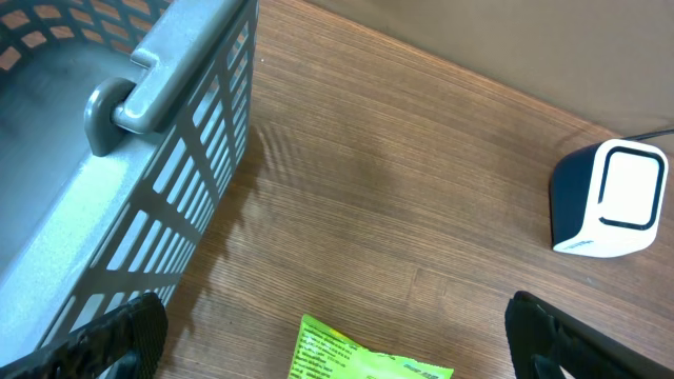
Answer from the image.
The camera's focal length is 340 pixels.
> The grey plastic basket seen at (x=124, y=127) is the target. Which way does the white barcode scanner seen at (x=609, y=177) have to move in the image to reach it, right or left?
left
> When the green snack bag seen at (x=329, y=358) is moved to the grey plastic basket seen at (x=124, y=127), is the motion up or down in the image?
up
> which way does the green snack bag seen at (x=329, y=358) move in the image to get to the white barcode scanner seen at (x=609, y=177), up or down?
up
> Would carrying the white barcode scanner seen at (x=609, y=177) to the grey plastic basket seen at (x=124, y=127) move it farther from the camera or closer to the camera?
closer
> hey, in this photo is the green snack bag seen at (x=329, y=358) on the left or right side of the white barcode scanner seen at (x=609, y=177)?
left
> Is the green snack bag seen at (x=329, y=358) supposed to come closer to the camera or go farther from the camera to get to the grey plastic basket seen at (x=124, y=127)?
closer
